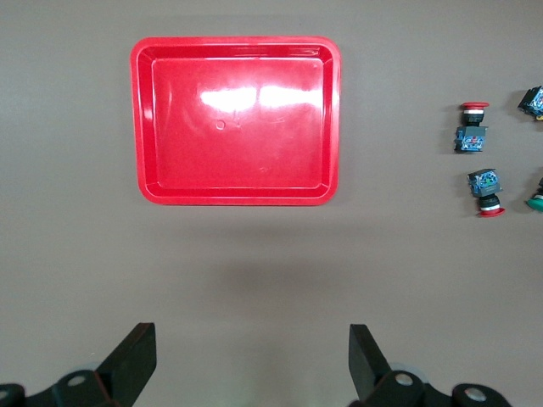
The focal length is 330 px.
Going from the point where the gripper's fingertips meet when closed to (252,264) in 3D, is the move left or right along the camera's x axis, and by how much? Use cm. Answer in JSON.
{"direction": "left", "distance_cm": 2.9}

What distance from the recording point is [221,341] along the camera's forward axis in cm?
62.7

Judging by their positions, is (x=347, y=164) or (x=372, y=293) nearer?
(x=347, y=164)

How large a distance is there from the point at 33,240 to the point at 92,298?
0.15 meters

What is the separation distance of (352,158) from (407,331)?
0.34 metres

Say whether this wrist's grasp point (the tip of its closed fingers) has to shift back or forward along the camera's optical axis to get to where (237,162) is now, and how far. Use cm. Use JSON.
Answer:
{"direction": "forward", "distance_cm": 40.2}

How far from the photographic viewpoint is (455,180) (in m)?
0.57

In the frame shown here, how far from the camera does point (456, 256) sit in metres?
0.59

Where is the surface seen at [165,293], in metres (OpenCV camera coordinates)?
(-0.203, 0.162, 0.613)

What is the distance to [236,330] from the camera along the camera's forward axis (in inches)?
24.51

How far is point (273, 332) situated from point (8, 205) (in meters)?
0.54

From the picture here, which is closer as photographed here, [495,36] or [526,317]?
[495,36]

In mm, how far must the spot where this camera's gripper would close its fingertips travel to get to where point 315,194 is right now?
405

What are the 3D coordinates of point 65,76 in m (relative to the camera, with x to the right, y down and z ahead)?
(-0.352, -0.221, 0.550)

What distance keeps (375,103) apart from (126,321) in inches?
23.76

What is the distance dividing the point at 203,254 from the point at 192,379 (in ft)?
0.85

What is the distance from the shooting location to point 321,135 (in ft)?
1.82

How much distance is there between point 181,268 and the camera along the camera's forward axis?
1.981 feet

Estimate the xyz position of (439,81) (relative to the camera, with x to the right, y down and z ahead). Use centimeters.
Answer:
(27.3, -20.7, 53.9)

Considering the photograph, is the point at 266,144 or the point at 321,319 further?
the point at 321,319

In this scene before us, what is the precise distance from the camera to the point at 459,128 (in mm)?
539

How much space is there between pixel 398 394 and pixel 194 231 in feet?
1.73

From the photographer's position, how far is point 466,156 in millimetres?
560

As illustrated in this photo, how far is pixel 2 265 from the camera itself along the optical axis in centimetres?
61.1

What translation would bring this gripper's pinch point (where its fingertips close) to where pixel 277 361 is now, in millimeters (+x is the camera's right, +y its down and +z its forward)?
(17, 236, 467)
